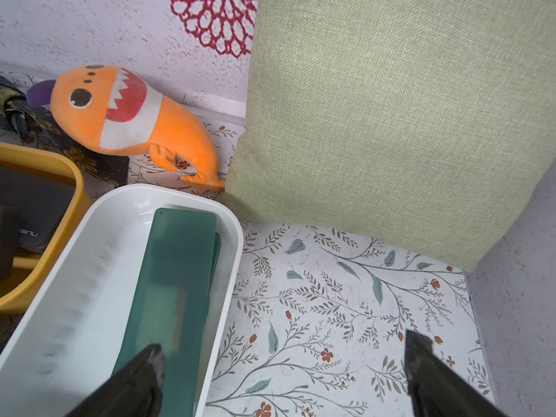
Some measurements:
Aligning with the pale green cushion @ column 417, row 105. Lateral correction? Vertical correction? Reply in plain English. Move 12.4 cm to the right and 7.1 cm up.
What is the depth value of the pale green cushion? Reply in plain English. That's 23.6 cm.
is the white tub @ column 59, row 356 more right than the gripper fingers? No.
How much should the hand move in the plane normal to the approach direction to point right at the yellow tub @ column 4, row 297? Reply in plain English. The alignment correction needed for the yellow tub @ column 4, row 297 in the gripper's frame is 23.7 cm to the left and 6.2 cm down.
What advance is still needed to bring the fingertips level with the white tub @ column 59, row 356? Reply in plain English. The white tub @ column 59, row 356: 9.9 cm.
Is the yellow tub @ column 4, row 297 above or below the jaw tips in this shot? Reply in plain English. In the shot, the yellow tub @ column 4, row 297 is above the jaw tips.
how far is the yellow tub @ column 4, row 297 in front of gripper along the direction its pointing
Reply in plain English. 9.5 cm ahead.
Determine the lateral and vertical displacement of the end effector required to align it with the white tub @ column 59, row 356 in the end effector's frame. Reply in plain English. The in-plane displacement from the gripper axis to the white tub @ column 59, row 356 amounts to 22.5 cm to the left and 13.6 cm down.
